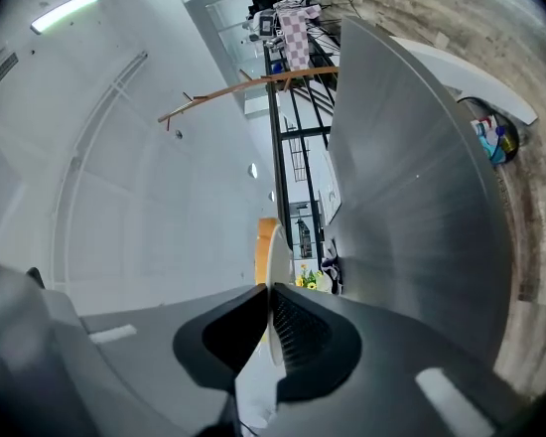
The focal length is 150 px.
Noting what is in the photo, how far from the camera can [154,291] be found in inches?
87.70

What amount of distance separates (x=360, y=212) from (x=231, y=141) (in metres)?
5.101

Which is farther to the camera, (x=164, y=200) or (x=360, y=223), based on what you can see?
(x=164, y=200)

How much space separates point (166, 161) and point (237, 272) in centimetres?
407.2

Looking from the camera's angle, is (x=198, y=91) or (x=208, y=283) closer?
(x=198, y=91)

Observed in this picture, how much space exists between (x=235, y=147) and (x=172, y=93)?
8.327ft

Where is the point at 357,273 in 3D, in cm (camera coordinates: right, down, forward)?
(19.3, 12.7, 30.7)

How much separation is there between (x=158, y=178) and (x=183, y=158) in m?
1.003

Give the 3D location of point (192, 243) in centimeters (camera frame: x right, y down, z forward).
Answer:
(-200.6, 64.1, 346.1)

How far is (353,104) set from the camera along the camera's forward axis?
198mm

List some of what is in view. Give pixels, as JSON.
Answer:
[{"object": "plate", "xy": [275, 259]}]

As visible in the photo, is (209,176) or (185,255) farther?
(209,176)

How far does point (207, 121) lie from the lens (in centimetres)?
362.0

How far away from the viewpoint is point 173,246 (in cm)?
287.9

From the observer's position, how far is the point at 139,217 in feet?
7.118

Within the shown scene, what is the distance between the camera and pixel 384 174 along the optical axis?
0.164 metres

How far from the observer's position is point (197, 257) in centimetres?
355.6

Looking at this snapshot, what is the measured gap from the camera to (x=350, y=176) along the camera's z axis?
0.957 feet
